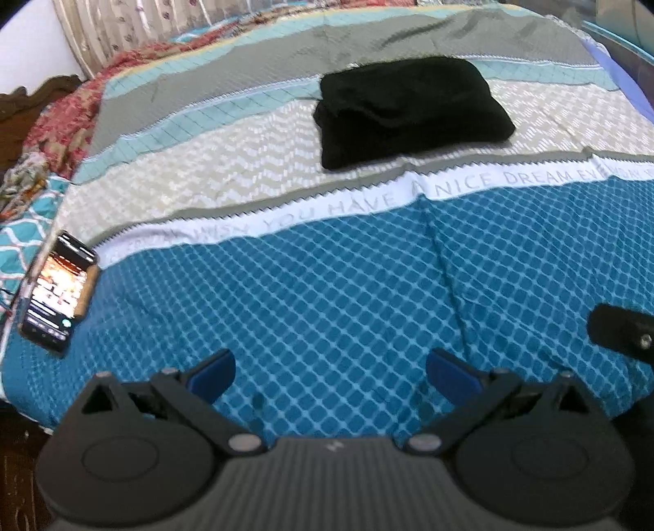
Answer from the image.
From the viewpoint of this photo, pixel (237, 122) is 19.0 inches away.
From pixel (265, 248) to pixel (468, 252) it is 7.0 inches.
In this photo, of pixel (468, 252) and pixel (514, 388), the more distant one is pixel (468, 252).
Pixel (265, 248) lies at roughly 10.9 inches from the camera.
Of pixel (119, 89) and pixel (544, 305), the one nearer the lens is pixel (544, 305).
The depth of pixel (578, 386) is 2.7 inches.
